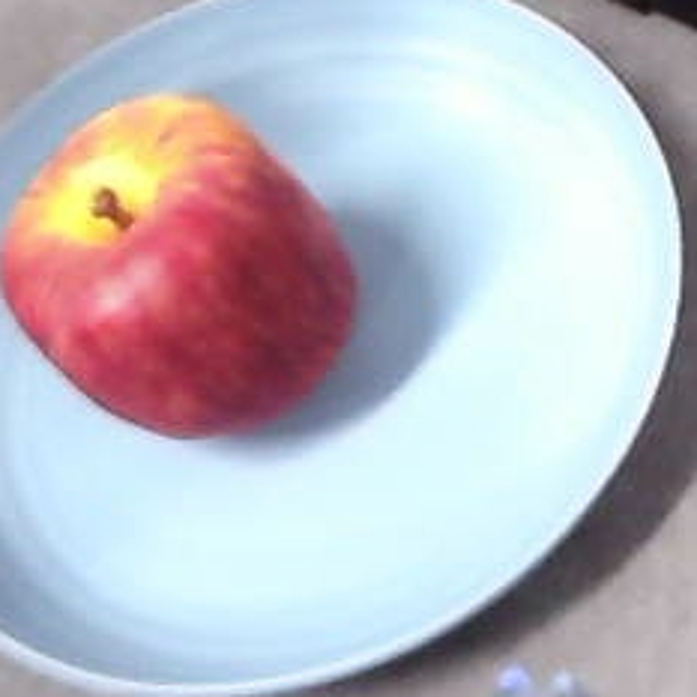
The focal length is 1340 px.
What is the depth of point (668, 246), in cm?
30.6
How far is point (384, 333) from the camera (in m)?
0.34
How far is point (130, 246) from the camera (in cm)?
27.9
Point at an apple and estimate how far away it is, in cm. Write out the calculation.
Position in the image: (174, 270)
Edges: (58, 152), (303, 397)
Span in pixels = √((303 - 58)² + (397 - 152)²) = 346 px
Physical span ≈ 7.5 cm
Distance = focal length · physical span / span in pixels = 1340 · 7.5 / 346 = 29.0 cm
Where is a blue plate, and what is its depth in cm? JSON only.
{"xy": [489, 169], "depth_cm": 34.9}
